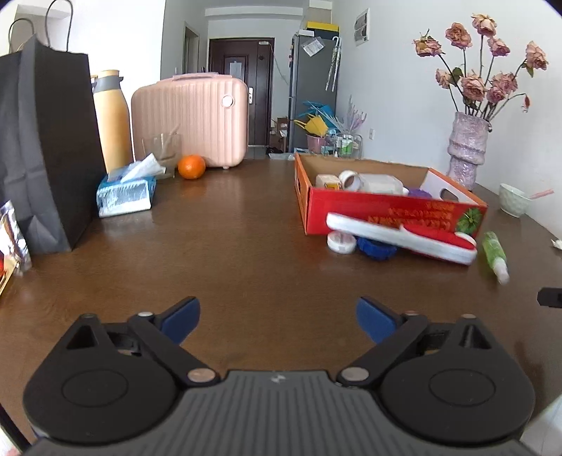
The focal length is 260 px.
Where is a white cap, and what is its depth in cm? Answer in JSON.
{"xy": [341, 243], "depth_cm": 33.3}
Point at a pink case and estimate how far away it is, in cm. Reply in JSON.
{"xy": [191, 119], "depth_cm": 56.1}
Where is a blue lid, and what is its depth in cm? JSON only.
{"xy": [376, 248], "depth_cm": 31.1}
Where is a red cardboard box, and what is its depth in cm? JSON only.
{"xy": [386, 210], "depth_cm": 35.4}
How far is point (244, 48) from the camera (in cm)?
377.3
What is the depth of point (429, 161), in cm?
117.3
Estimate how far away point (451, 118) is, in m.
0.953
